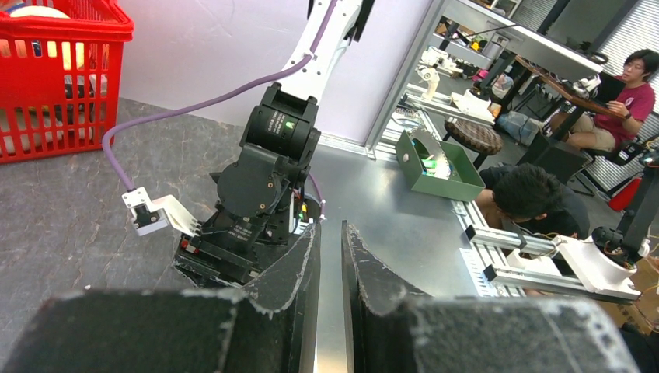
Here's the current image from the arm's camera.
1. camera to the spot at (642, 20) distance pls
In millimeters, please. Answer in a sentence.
The depth of the spot at (642, 20) is 3508 mm.
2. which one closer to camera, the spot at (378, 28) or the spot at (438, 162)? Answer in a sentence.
When the spot at (378, 28) and the spot at (438, 162) are compared by distance to the camera, the closer is the spot at (378, 28).
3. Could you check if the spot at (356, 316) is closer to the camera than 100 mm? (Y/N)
Y
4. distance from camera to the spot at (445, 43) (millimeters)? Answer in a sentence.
Looking through the camera, the spot at (445, 43) is about 868 mm away.
